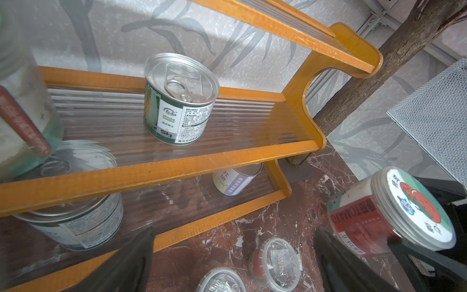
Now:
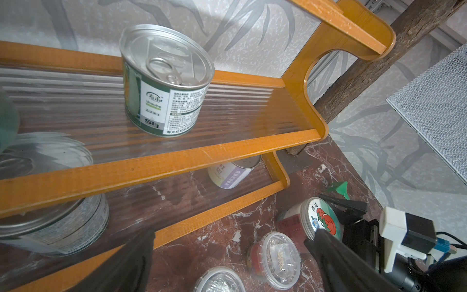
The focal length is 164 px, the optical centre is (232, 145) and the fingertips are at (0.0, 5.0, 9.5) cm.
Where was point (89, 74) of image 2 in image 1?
[114, 92]
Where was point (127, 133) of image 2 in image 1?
[143, 141]
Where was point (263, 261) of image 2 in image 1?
[264, 265]
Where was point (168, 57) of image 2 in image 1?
[182, 79]
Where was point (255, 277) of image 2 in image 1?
[256, 282]
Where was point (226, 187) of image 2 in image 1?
[229, 194]
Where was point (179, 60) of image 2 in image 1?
[191, 81]
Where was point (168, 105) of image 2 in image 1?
[181, 118]
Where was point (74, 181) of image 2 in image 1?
[104, 180]
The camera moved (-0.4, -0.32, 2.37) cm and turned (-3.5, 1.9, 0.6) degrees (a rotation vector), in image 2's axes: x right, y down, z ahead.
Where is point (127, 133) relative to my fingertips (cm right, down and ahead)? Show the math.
Same point in image 1: (143, 141)
Lens distortion: small
Without the rotation = (143, 141) rotated by (3.5, -1.9, -0.6) degrees = (135, 132)
Shift in x = 135 - 127 = 8 px, too small to triangulate
Estimated depth ~ 15.3 cm
Right of the camera = (x - centre x) * depth / focal length = (127 - 232) * 15.3 / 164 = -9.8 cm
Down from the camera = (y - centre y) * depth / focal length = (133 - 145) * 15.3 / 164 = -1.1 cm
From the fingertips = (right, down, depth) - fingertips = (-9.8, -1.1, 15.3) - (0.0, 5.0, 9.5) = (-9.8, -6.1, 5.8) cm
Between the fingers? no
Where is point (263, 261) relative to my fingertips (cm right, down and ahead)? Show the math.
Same point in image 1: (264, 265)
Lens distortion: small
Without the rotation = (264, 265) rotated by (3.5, -1.9, -0.6) degrees = (258, 249)
Shift in y = 249 - 261 = -12 px
Pixels from centre = 249 - 145 = 104 px
Depth = (focal length * move down - pixels from centre * move ahead) / shift = (164 * (-0.32) - 104 * 2.37) / (-12) = (-52.48 - 246.48) / (-12) = -298.96 / (-12) = 24.9 cm
Right of the camera ~ 4.7 cm
Down from the camera ~ 16.6 cm
From the fingertips = (right, down, depth) - fingertips = (4.7, 16.6, 24.9) - (0.0, 5.0, 9.5) = (4.7, 11.6, 15.4) cm
Between the fingers? no
